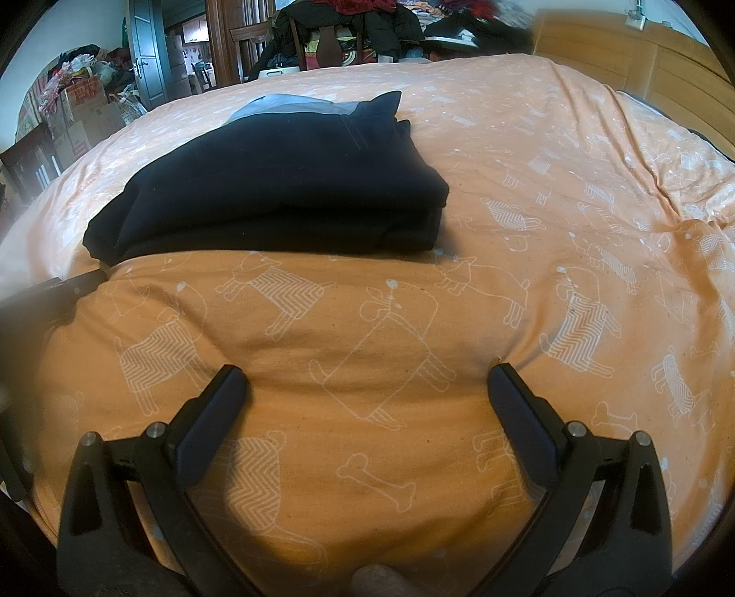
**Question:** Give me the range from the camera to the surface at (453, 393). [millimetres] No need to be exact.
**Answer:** 111 mm.

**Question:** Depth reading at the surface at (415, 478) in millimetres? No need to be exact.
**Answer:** 89 mm.

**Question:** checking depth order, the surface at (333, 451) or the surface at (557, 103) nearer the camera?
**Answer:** The surface at (333, 451).

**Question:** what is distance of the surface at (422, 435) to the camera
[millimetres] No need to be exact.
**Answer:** 99 mm.

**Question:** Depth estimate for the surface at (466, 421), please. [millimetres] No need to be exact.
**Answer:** 102 mm.

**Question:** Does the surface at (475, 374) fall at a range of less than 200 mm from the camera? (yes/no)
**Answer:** Yes.

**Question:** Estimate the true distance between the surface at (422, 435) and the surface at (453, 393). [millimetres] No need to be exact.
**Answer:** 23 mm.

